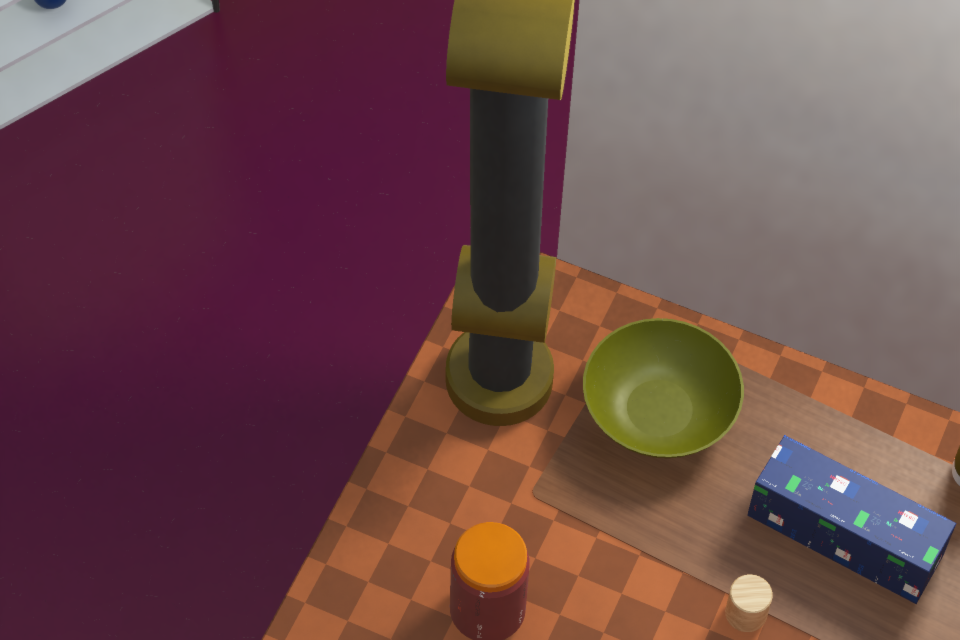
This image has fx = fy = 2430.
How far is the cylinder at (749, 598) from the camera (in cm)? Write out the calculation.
Physical size ≈ 6.0 cm
Opposite edges: (742, 630), (755, 575)
Size in the image = √((755 - 742)² + (630 - 575)²) = 57 px
Distance = focal length · physical size / size in the image = 2430 · 6.0 / 57 = 255.8 cm
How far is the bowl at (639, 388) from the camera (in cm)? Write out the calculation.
Physical size ≈ 17.4 cm
Opposite edges: (583, 388), (743, 388)
Size in the image = 743 - 583 = 160 px
Distance = focal length · physical size / size in the image = 2430 · 17.4 / 160 = 264.3 cm
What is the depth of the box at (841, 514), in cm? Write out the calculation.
Physical size ≈ 20.4 cm
Opposite edges: (761, 472), (938, 564)
Size in the image = √((938 - 761)² + (564 - 472)²) = 199 px
Distance = focal length · physical size / size in the image = 2430 · 20.4 / 199 = 249.1 cm
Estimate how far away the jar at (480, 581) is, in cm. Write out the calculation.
Physical size ≈ 7.7 cm
Opposite edges: (450, 581), (527, 581)
Size in the image = 527 - 450 = 77 px
Distance = focal length · physical size / size in the image = 2430 · 7.7 / 77 = 243.0 cm
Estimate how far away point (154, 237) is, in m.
3.798
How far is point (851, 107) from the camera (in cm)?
282.5
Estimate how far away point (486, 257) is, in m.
2.400
